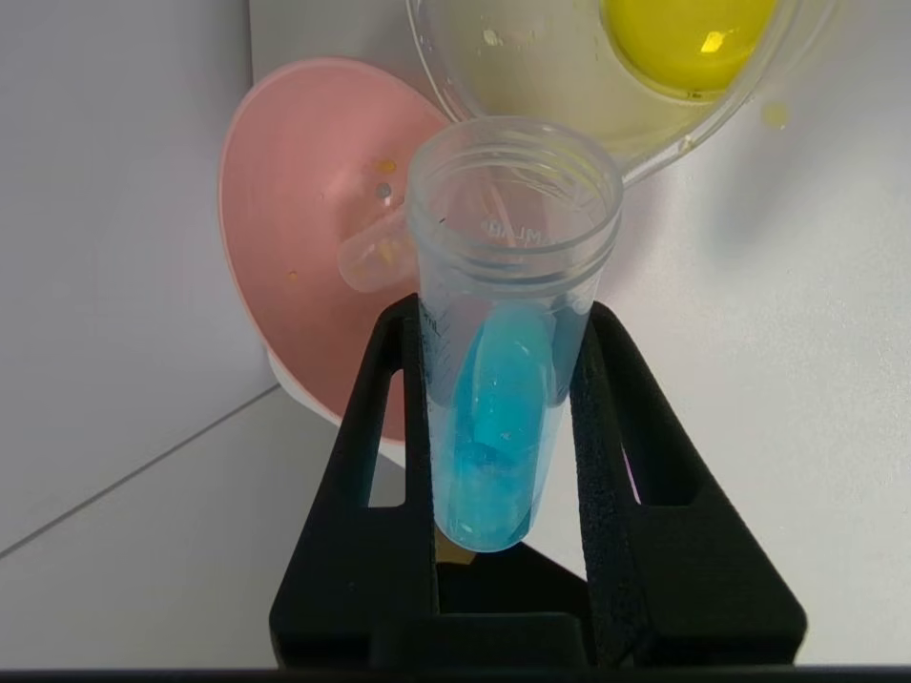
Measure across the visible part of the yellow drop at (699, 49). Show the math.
Physical size ~ 4.4 cm
Edges: (616, 49), (754, 49)
Size in the image = 754 - 616 = 138 px
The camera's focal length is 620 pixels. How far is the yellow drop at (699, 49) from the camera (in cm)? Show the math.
Distance from the camera = focal length * physical size / size in the image = 620 * 4.4 / 138 = 19.8 cm
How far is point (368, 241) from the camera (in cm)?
27.8
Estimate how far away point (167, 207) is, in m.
0.311
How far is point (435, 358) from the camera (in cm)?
11.5
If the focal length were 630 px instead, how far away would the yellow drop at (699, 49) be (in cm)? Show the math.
Distance from the camera = focal length * physical size / size in the image = 630 * 4.4 / 138 = 20.1 cm
